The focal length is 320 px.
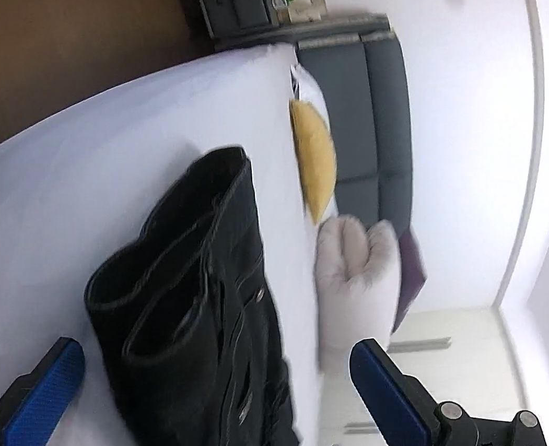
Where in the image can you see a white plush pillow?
(358,278)

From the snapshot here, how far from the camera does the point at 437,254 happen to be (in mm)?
2297

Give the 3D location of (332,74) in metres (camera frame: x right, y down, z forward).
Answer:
(0.364, -0.865, 1.723)

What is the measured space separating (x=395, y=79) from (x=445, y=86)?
1.178 feet

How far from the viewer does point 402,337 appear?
274.4 centimetres

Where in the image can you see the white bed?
(59, 204)

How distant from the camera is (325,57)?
5.493 ft

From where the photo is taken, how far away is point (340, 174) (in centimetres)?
203.3

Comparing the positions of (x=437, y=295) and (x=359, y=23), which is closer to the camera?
(x=359, y=23)

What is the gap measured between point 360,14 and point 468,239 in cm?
175.6

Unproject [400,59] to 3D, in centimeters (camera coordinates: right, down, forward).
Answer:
(79.4, -98.3, 165.8)

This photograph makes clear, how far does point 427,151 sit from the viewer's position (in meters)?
1.930

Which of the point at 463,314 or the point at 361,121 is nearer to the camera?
the point at 361,121

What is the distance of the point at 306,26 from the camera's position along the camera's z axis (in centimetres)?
162.1

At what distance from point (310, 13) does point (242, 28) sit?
18.86 inches

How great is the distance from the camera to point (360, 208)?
214.9cm

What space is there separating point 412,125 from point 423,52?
486 mm

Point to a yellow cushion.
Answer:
(313, 163)

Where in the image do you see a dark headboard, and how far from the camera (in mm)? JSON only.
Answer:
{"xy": [377, 121], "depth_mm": 1847}

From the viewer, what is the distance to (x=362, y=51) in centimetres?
164.2

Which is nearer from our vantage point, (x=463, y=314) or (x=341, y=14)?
(x=341, y=14)
